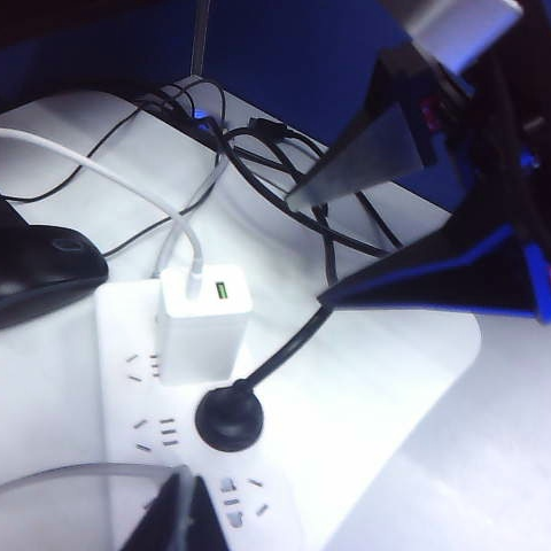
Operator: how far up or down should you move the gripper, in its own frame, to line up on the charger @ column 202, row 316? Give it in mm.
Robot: It's 63 mm down.
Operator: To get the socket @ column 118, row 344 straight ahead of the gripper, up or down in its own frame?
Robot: You'd move down.
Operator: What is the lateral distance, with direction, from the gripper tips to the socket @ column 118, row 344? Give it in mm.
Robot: 65 mm to the left or so.
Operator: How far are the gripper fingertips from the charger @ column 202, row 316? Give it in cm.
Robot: About 16.5 cm straight-line.
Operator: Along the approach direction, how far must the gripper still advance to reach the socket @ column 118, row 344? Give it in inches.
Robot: Estimated 7.6 in.
